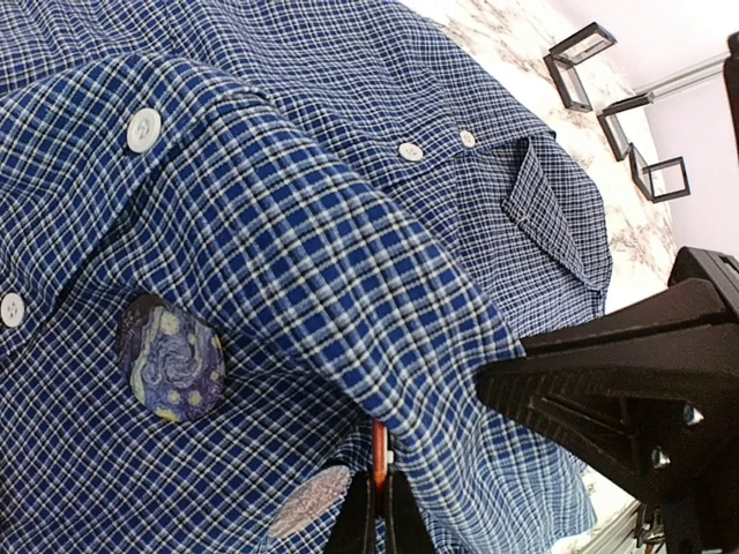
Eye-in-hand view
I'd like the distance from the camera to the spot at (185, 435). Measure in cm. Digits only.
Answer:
11.2
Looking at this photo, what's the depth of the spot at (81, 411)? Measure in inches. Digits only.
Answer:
4.1
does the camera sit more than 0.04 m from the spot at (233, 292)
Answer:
Yes
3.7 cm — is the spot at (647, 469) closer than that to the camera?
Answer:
No
